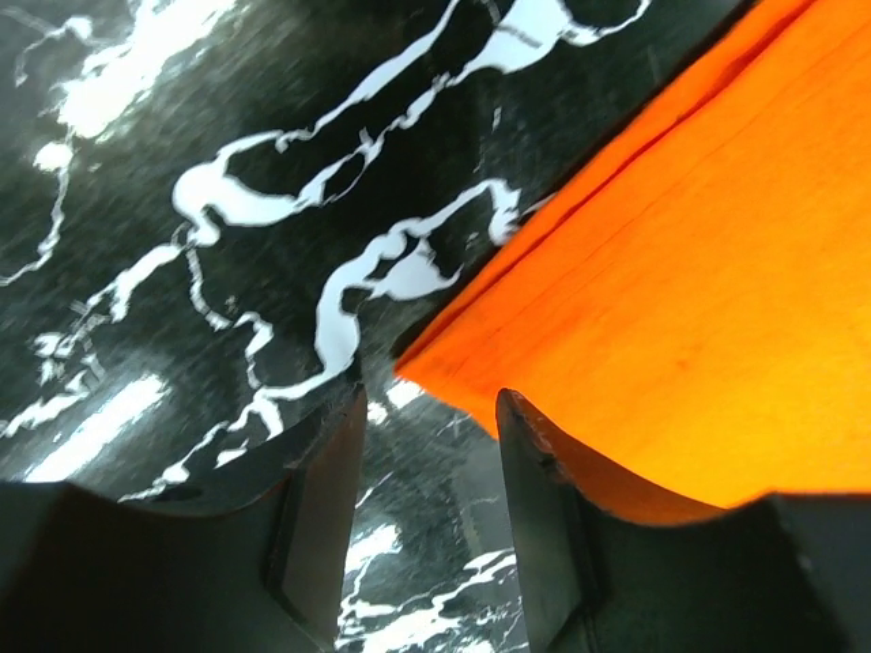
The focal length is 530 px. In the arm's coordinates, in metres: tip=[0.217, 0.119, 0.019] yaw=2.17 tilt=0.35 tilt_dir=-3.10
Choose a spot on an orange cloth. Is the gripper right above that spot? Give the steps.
Orange cloth: at (675, 309)
Going straight down, the gripper lands at: (426, 384)
Error right in the picture ≈ 0.077 m
Error up in the picture ≈ 0.017 m
Picture right, in the arm's axes = (cos(yaw), sin(yaw)) = (cos(2.17), sin(2.17)) = (-0.564, 0.826)
Picture up, in the arm's axes = (-sin(yaw), cos(yaw)) = (-0.826, -0.564)
Move = error right × picture right + error up × picture up = 0.077 × (-0.564, 0.826) + 0.017 × (-0.826, -0.564) = (-0.057, 0.054) m
Goal = tip + move = (0.217, 0.119) + (-0.057, 0.054) = (0.160, 0.173) m
Distance to move = √((-0.057)² + 0.054²) = 0.079 m
Lined up (within 0.02 m)? 0.079 ≥ 0.02, so no
